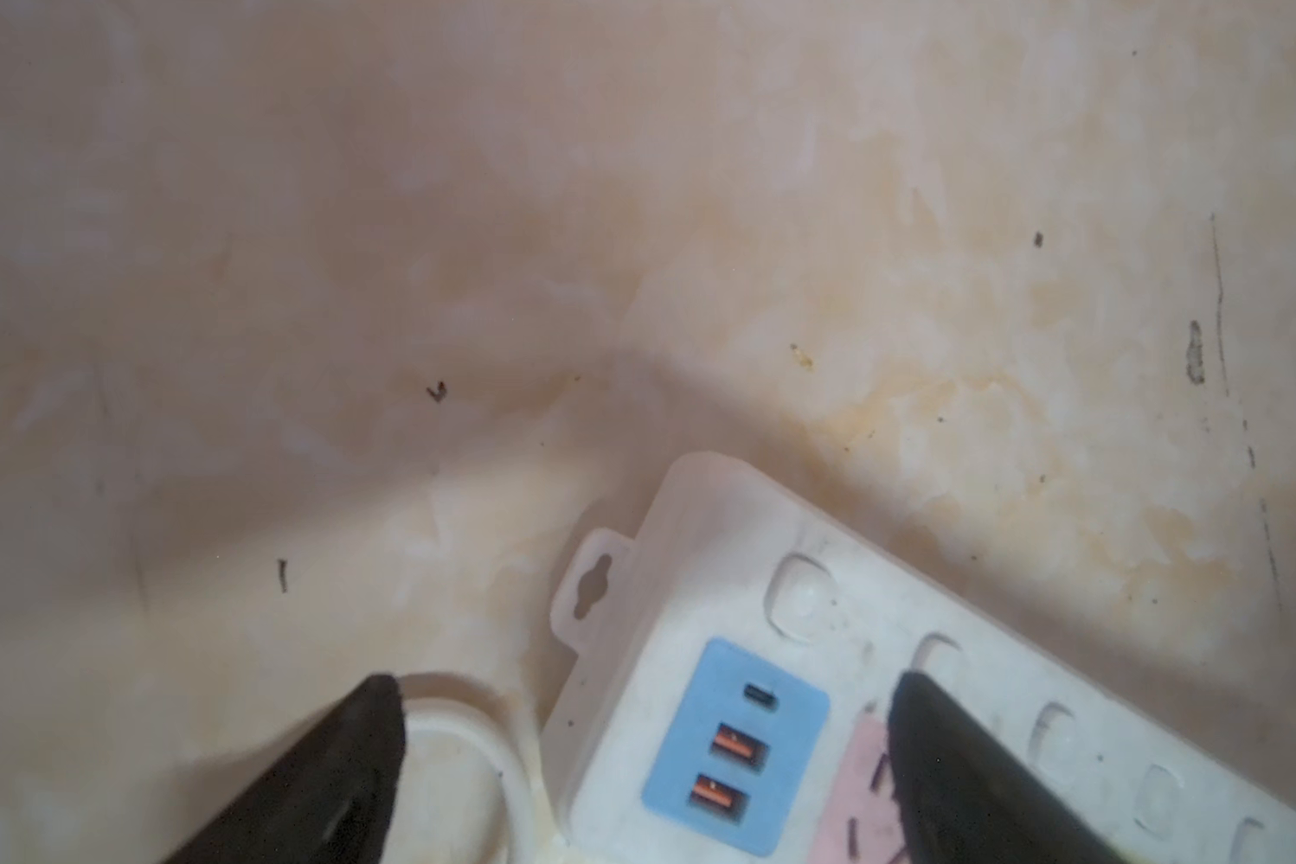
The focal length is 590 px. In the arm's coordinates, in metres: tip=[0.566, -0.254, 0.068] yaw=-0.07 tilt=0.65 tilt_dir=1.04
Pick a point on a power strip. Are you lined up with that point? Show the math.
Power strip: at (751, 634)
Going straight down, the gripper lands at: (597, 646)
Error right in the picture ≈ 0.032 m
Error up in the picture ≈ 0.001 m
Picture right, in the arm's axes = (cos(yaw), sin(yaw)) = (cos(-0.07), sin(-0.07)) = (0.998, -0.070)
Picture up, in the arm's axes = (-sin(yaw), cos(yaw)) = (0.070, 0.998)
Move = error right × picture right + error up × picture up = 0.032 × (0.998, -0.070) + 0.001 × (0.070, 0.998) = (0.032, -0.001) m
Goal = tip + move = (0.566, -0.254) + (0.032, -0.001) = (0.598, -0.255) m
Length of the move = √(0.032² + (-0.001)²) = 0.032 m
Lined up (within 0.02 m)? 0.032 ≥ 0.02, so no
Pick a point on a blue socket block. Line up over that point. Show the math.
Blue socket block: at (734, 753)
Going straight down, the gripper lands at: (597, 646)
Error right in the picture ≈ 0.029 m
Error up in the picture ≈ -0.022 m
Picture right, in the arm's axes = (cos(yaw), sin(yaw)) = (cos(-0.07), sin(-0.07)) = (0.998, -0.070)
Picture up, in the arm's axes = (-sin(yaw), cos(yaw)) = (0.070, 0.998)
Move = error right × picture right + error up × picture up = 0.029 × (0.998, -0.070) + (-0.022) × (0.070, 0.998) = (0.027, -0.024) m
Goal = tip + move = (0.566, -0.254) + (0.027, -0.024) = (0.593, -0.278) m
Length of the move = √(0.027² + (-0.024)²) = 0.036 m
Already lined up (within 0.02 m)? 0.036 ≥ 0.02, so no
